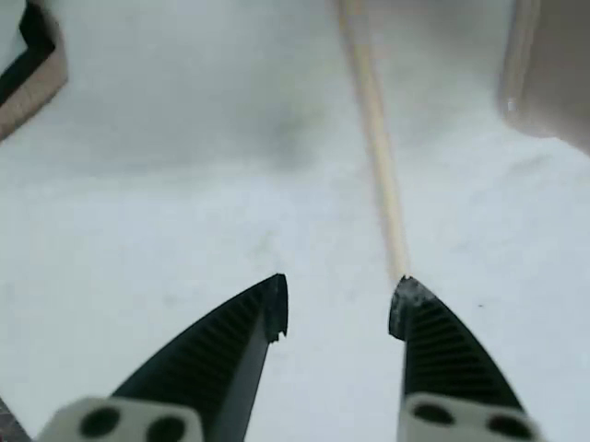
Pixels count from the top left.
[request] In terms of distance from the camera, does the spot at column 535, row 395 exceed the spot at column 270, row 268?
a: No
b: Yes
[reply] b
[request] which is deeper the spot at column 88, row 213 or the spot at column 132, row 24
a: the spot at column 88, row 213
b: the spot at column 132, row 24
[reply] a
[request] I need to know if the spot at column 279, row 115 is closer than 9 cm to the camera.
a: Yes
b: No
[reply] b
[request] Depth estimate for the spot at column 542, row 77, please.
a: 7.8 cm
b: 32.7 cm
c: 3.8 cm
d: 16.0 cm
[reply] d
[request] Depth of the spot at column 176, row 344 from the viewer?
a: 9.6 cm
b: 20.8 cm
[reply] a
